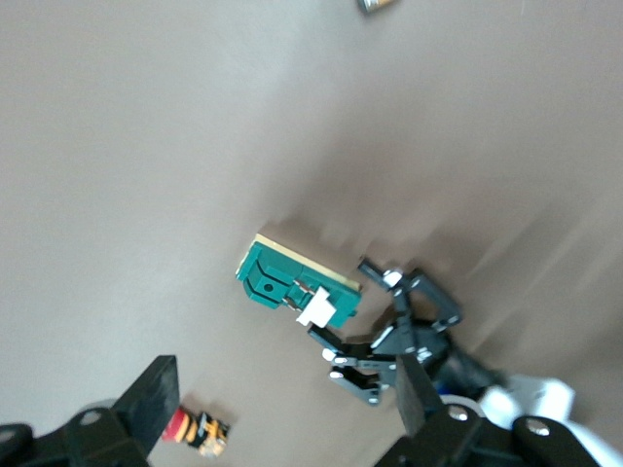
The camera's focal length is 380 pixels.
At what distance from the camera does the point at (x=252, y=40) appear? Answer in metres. 0.301
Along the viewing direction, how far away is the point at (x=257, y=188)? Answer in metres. 0.352
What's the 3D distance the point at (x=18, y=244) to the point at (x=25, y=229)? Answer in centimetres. 2.1
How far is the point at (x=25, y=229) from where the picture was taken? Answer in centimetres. 37.1
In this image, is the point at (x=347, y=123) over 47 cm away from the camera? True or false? False.
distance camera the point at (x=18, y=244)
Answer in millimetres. 378
